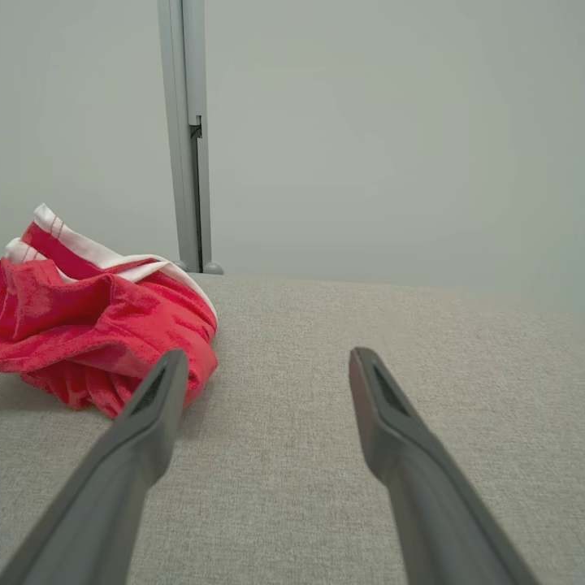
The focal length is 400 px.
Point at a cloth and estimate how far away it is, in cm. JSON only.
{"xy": [78, 311], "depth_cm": 22.9}
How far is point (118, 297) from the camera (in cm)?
22.2
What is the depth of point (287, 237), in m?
0.775
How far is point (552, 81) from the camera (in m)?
0.611
